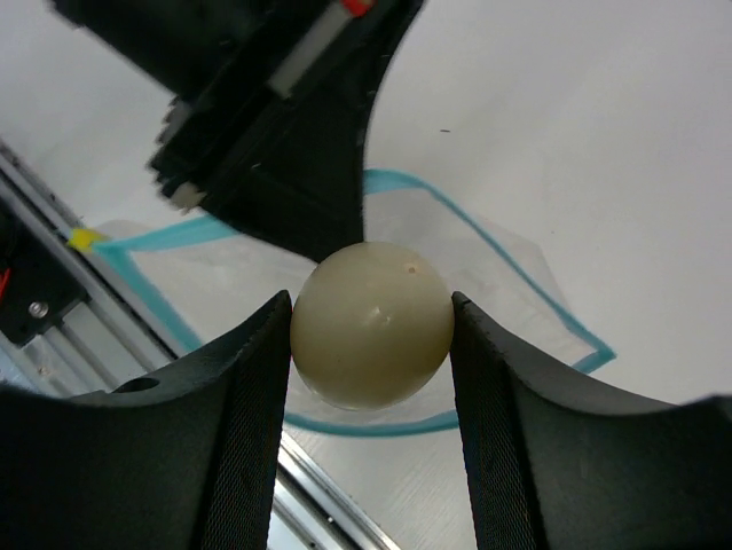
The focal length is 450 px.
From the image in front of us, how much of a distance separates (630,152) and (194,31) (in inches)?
19.90

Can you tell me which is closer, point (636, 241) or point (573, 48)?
point (636, 241)

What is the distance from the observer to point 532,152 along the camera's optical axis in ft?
1.597

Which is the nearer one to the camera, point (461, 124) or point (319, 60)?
point (319, 60)

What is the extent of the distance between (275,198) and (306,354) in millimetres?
82

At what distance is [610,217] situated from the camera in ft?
1.534

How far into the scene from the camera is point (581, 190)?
1.561 ft

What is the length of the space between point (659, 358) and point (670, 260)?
0.106 metres

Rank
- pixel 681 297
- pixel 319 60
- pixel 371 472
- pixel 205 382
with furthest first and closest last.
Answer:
pixel 681 297, pixel 371 472, pixel 319 60, pixel 205 382

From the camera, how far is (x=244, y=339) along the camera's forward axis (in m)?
0.125

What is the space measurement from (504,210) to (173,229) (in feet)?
1.085

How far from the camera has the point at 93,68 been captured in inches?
19.50

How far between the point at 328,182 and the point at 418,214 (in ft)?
0.884

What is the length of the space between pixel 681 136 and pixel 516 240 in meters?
0.251

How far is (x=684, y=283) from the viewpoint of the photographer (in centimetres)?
44.9

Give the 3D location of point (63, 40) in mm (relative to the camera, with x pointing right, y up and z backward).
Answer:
(-341, 265, -506)

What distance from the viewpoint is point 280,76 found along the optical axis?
5.73 inches

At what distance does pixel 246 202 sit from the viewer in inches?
7.29

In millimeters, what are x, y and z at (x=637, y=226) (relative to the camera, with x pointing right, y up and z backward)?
(287, 52, -467)

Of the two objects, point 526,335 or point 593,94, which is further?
point 593,94

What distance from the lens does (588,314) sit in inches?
16.98

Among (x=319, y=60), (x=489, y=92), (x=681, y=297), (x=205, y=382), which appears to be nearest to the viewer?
(x=205, y=382)

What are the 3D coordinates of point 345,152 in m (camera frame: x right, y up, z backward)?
(-0.009, 0.051, -0.187)
